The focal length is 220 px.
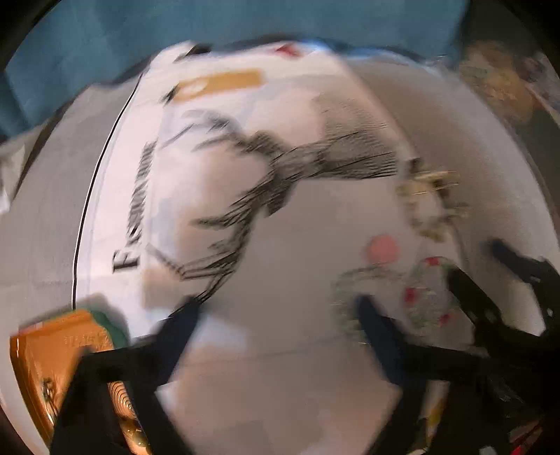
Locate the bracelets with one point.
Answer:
(417, 298)

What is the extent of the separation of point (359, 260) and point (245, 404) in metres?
0.11

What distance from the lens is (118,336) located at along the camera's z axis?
0.10m

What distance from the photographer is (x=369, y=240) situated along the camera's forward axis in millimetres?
132

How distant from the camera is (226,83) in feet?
0.66

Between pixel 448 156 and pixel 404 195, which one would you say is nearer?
pixel 404 195

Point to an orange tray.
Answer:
[46, 357]

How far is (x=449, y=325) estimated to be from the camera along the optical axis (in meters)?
0.11

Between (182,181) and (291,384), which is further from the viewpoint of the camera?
(182,181)

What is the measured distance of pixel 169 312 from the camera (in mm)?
115

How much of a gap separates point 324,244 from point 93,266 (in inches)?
6.93

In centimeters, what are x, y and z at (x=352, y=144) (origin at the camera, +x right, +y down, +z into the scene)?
(6.2, -7.8, 16.3)

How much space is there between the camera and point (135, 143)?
16.9cm

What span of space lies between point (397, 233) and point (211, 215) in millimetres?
127

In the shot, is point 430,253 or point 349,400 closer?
point 349,400

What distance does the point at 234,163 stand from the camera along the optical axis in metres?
0.15

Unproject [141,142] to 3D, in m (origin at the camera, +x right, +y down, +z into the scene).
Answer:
(-0.137, -0.095, 0.169)

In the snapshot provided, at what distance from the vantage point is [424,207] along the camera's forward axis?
0.464 ft

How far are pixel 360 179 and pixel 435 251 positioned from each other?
79 millimetres
